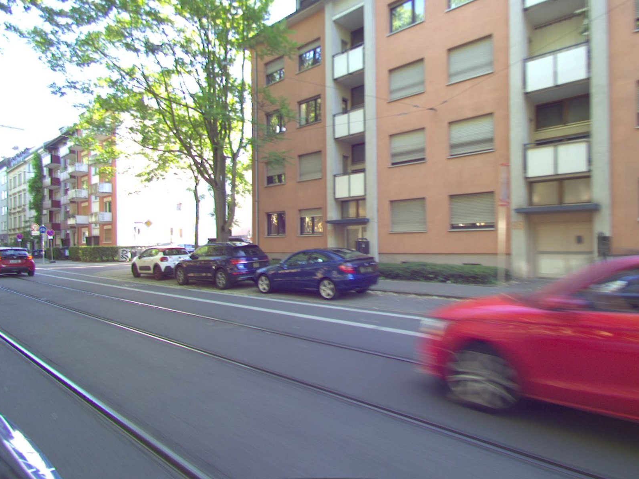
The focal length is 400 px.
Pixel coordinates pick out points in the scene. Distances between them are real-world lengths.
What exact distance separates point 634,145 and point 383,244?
9.45 meters

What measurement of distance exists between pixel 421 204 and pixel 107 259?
29506 millimetres

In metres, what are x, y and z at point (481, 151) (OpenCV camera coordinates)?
(6.17, -3.24, 15.01)

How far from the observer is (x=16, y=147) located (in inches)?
2944

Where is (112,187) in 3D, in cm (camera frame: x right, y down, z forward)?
(-2001, -491, 3922)

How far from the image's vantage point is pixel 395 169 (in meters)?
17.4

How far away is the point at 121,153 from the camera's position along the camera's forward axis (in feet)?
80.1

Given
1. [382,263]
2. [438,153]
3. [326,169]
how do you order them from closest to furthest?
[438,153] < [382,263] < [326,169]

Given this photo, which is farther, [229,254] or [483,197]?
[483,197]

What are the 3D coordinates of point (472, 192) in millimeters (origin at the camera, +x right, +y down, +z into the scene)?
(5870, -1732, 15068)

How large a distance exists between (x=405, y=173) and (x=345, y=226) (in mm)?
4046

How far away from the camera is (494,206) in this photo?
14.7 meters

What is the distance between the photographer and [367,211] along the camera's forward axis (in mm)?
18147

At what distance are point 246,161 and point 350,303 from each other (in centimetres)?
2241

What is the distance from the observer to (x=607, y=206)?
12.0 metres

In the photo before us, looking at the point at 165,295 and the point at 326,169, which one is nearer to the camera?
the point at 165,295

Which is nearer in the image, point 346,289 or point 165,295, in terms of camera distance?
point 346,289

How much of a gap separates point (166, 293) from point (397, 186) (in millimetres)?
10184

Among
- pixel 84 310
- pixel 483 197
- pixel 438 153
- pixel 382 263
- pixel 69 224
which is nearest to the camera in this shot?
pixel 84 310

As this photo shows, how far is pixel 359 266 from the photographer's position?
10.8 m

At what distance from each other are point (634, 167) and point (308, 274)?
10.3 meters

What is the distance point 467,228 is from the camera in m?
15.4

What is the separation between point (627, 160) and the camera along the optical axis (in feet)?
38.8
